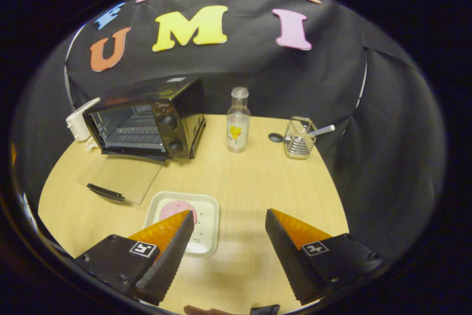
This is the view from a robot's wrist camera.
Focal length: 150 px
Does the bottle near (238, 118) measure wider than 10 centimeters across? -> no
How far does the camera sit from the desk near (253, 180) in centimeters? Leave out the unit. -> 38.1
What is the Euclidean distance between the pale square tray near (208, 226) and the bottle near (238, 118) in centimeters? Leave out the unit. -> 30.1
